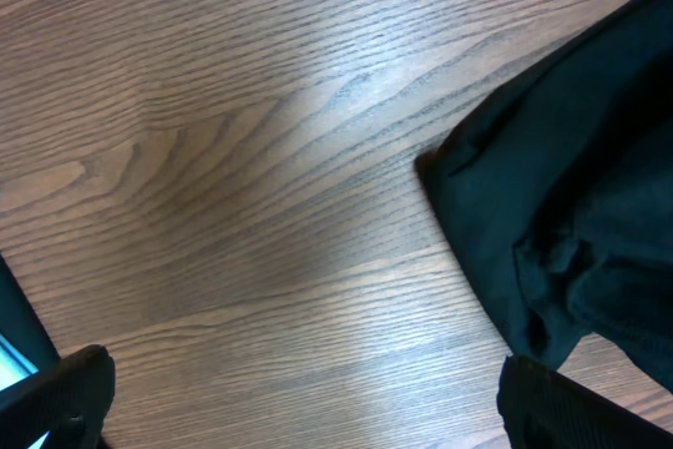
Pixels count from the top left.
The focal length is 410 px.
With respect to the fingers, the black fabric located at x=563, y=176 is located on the right.
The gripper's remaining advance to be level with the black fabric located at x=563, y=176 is 174 mm.
